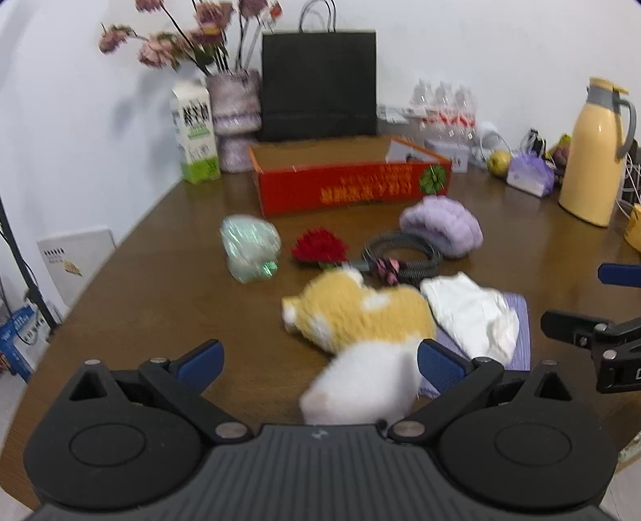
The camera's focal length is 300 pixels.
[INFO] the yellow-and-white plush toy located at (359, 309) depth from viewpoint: 0.189 m.
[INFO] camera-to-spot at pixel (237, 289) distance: 0.295 m.
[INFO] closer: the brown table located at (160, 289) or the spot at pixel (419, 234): The brown table located at (160, 289).
